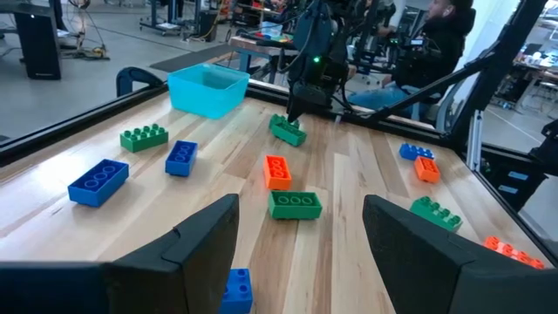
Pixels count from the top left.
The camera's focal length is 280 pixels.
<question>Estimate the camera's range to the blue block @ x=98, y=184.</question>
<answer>31.8 cm</answer>
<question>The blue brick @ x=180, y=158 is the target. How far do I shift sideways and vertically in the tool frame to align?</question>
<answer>Left by 15.2 cm / down by 7.9 cm</answer>
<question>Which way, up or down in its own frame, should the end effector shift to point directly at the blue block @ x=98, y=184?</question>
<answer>Down</answer>
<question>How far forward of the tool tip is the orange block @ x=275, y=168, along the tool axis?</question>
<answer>29.5 cm</answer>
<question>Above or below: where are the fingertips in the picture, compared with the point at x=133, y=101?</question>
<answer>Below</answer>
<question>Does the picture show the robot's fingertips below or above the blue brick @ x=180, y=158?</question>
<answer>Below</answer>
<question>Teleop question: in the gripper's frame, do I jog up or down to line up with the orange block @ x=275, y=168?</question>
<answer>Down</answer>
